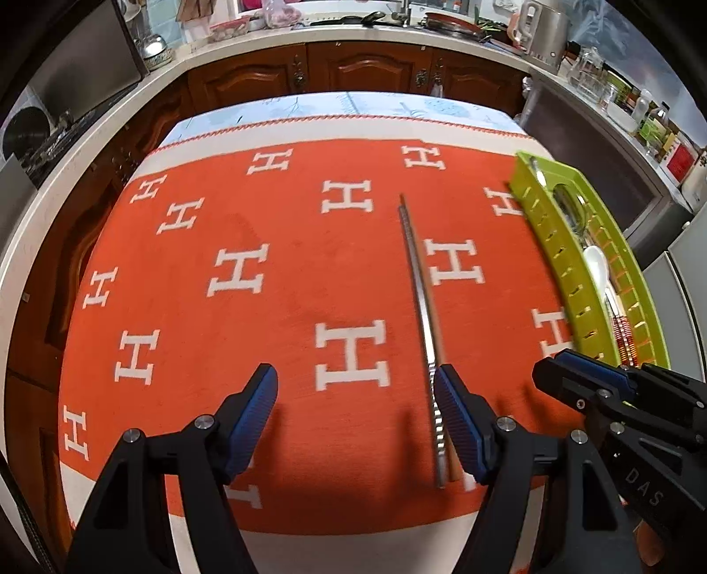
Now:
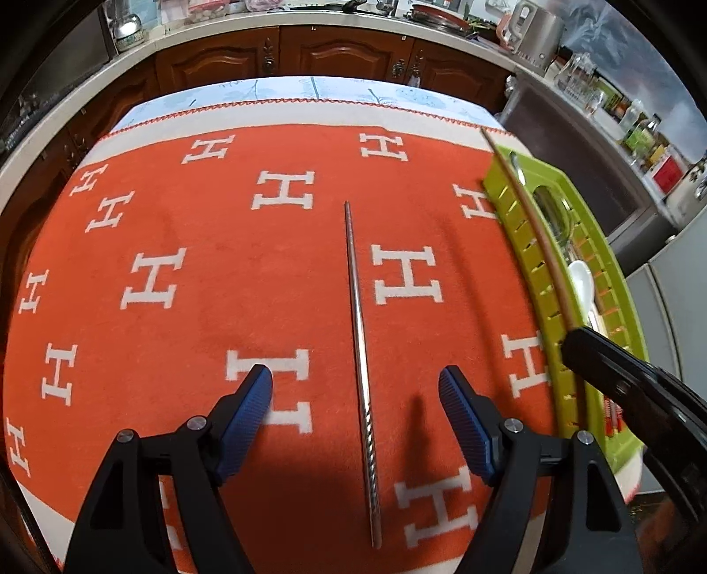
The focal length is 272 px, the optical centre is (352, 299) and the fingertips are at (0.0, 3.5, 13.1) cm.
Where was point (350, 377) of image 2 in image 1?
[418, 341]
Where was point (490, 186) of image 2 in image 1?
[515, 187]
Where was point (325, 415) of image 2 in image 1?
[399, 371]
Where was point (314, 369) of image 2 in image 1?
[389, 335]
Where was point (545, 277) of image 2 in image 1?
[565, 261]
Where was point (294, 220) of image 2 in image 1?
[359, 221]
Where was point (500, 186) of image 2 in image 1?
[524, 187]
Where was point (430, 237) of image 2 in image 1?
[470, 232]
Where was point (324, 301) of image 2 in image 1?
[392, 283]
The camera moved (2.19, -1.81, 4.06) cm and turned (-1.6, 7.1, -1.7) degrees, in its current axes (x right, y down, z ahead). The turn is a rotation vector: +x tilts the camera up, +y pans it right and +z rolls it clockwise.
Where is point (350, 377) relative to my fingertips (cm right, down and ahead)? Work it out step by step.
Same point in image 1: (418, 341)
Lens distortion: small
Corrected for the turn = (418, 341) rotated by (1.6, -7.1, 1.7) degrees = (382, 334)
Shift in y = 334 - 377 = -43 px
Pixels from centre = 334 - 299 = 35 px
Depth = (focal length * move down - pixels from centre * move ahead) / shift = (272 * (-1.81) - 35 * 4.06) / (-43) = (-492.32 - 142.1) / (-43) = -634.42 / (-43) = 14.8 cm
Right of the camera = (x - centre x) * depth / focal length = (350 - 352) * 14.8 / 272 = -0.1 cm
Down from the camera = (y - centre y) * depth / focal length = (377 - 299) * 14.8 / 272 = 4.2 cm
From the fingertips = (right, down, depth) - fingertips = (-0.1, 4.2, 14.8) - (0.0, 3.5, 13.1) = (-0.1, 0.7, 1.7) cm
Is that point where the fingertips would close? maybe
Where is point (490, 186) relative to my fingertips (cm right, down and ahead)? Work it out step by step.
Same point in image 1: (515, 187)
Lens distortion: too large to triangulate
Depth ~ 23.2 cm
Right of the camera ~ 13.9 cm
Down from the camera ~ -11.4 cm
From the fingertips = (right, down, depth) - fingertips = (13.9, -11.4, 23.2) - (0.0, 3.5, 13.1) = (13.9, -14.9, 10.1) cm
Is that point where the fingertips would close? no
